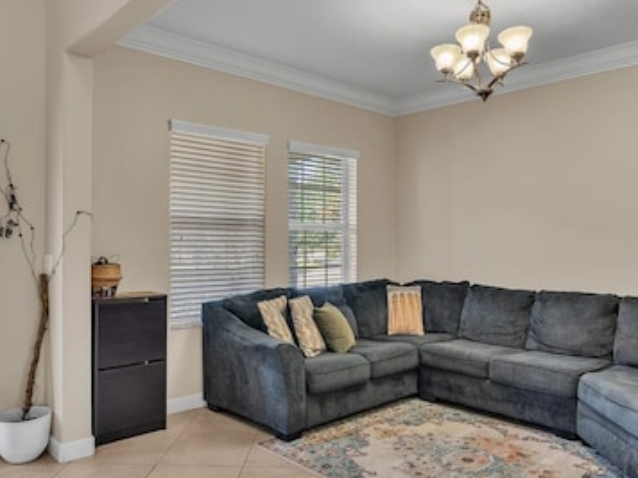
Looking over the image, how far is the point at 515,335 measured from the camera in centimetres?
455

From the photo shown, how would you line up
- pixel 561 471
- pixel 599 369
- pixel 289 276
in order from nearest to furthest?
pixel 561 471, pixel 599 369, pixel 289 276

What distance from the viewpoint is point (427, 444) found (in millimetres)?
3514

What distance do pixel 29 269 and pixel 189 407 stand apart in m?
1.64

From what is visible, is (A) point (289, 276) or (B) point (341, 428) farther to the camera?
(A) point (289, 276)

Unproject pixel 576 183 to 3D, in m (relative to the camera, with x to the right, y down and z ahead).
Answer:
(2.21, -0.47, 4.70)

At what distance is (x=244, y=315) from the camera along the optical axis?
4.15 meters

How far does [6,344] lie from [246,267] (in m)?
1.97

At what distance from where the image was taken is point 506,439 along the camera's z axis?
3.63 m

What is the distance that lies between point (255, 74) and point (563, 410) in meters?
3.59

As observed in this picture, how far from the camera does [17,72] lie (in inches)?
131

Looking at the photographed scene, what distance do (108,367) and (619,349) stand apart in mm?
3619

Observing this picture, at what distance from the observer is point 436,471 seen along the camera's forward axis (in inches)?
122

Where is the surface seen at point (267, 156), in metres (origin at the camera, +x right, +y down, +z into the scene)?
(-0.46, -0.73, 4.81)

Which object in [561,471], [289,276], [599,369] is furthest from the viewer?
[289,276]

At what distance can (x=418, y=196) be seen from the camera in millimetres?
5838

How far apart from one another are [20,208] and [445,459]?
10.1ft

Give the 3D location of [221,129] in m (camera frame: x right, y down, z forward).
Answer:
(-0.81, -0.90, 4.45)

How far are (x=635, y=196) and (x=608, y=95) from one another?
86cm

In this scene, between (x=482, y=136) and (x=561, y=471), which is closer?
(x=561, y=471)

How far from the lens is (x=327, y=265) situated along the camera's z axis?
214 inches

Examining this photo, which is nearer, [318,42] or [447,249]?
[318,42]

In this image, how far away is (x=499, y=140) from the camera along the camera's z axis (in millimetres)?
5209
